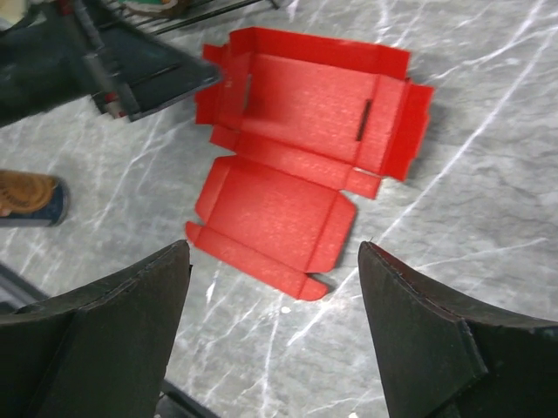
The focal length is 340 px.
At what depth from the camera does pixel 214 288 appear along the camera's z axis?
0.36 m

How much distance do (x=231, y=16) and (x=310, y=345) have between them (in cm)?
34.7

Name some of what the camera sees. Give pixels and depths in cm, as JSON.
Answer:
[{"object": "paper box", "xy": [296, 157], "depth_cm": 32.4}]

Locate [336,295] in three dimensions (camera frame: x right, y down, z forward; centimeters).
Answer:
(4.5, 7.8, 30.3)

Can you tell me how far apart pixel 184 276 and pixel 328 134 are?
0.681 ft

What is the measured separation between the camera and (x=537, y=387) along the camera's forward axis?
4.8cm

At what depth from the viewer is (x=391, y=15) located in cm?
29.7

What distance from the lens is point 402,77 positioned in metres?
0.26

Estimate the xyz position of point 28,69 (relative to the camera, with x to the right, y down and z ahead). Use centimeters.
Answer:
(-18.1, -9.7, 23.8)

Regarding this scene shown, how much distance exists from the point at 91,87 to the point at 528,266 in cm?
34.3

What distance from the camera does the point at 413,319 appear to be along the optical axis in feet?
0.28

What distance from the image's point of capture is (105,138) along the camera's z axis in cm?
44.1

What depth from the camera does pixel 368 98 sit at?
0.28 metres

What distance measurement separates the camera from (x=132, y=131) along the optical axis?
42.1 cm

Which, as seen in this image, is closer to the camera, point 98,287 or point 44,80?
point 98,287

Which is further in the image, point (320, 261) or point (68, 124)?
point (68, 124)

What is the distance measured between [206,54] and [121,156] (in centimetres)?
18.7

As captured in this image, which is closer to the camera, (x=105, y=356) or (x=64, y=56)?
(x=105, y=356)
